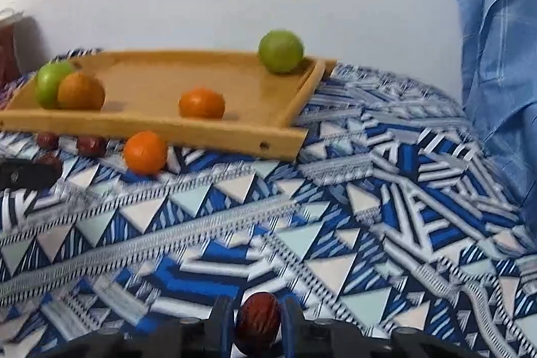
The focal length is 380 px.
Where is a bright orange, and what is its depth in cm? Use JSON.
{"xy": [145, 148], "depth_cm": 27.3}
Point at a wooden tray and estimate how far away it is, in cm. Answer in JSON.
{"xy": [145, 84], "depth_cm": 44.1}
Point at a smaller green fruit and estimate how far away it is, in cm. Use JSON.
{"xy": [52, 73], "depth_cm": 35.0}
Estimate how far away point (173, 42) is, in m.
0.690
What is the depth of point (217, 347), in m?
0.090
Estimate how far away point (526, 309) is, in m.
0.199
